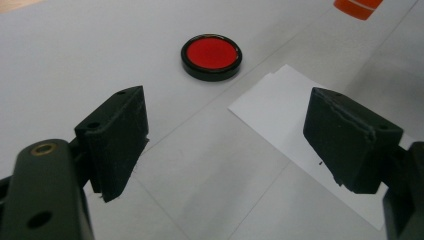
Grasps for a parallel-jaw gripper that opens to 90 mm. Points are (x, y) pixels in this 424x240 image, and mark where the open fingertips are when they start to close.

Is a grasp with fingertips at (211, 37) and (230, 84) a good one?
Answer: Yes

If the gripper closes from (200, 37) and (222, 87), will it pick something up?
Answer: Yes

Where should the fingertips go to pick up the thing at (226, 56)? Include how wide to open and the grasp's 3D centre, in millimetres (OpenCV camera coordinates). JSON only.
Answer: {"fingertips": [[172, 56], [250, 62]], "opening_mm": 90, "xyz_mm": [-1, -70, 250]}

